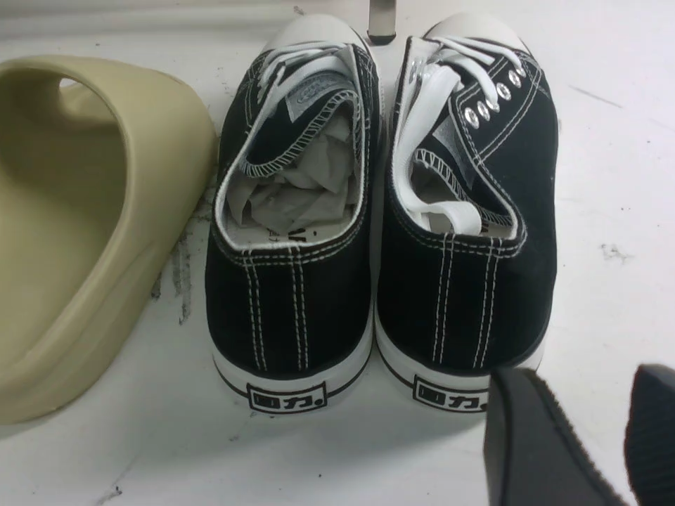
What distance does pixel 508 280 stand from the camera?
0.21 metres

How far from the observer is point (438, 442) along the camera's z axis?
25.2 cm

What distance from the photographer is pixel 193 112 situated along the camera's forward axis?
1.204 feet

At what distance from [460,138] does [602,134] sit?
167 mm

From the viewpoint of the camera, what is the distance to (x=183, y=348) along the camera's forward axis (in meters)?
0.28

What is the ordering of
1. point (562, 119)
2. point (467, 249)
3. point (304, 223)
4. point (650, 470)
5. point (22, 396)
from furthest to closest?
point (562, 119)
point (304, 223)
point (22, 396)
point (467, 249)
point (650, 470)

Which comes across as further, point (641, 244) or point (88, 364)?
point (641, 244)

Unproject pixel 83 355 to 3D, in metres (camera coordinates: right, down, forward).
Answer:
(-0.106, 0.043, 0.262)

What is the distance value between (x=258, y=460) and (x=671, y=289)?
0.20 metres

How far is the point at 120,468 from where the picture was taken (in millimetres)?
244

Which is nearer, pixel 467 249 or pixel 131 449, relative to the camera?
pixel 467 249

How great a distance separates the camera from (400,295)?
0.23m

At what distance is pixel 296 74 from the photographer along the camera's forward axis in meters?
0.29

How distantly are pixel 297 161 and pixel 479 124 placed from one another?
0.267 feet

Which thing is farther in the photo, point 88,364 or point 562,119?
point 562,119

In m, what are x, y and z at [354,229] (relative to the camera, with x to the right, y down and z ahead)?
(0.006, -0.009, 0.232)

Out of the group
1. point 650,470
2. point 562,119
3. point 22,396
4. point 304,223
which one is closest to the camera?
point 650,470

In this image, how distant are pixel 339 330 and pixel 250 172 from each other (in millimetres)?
83

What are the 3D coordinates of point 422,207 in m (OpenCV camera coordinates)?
(0.031, -0.017, 0.234)

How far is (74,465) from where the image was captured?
0.24 meters

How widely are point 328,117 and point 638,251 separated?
17.2 cm

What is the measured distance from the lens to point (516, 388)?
0.345 ft

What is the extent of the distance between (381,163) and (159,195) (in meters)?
0.11
